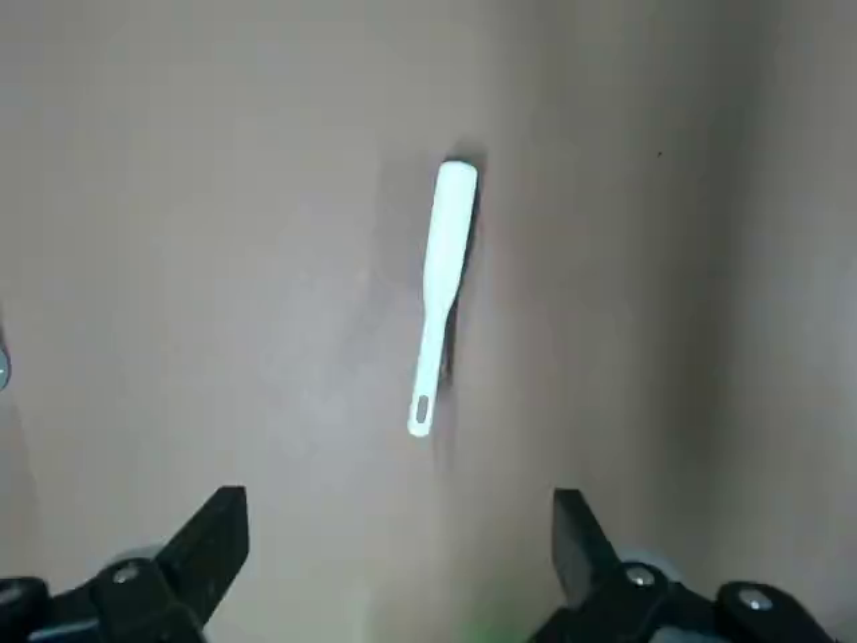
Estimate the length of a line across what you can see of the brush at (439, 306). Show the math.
Actual size ≈ 28.1 cm
Edge pixels: (420, 437), (461, 158)
Size in pixels = sqrt((461 - 420)^2 + (437 - 158)^2) = 282 px
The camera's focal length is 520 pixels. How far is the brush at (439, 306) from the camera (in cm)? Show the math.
Depth = focal length * actual size / size in pixels = 520 * 28.1 / 282 = 51.8 cm
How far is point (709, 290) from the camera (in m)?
0.572
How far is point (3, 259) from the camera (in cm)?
57.8
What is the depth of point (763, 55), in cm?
52.6
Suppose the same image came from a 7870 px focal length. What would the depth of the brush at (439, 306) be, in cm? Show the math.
Depth = focal length * actual size / size in pixels = 7870 * 28.1 / 282 = 784.2 cm
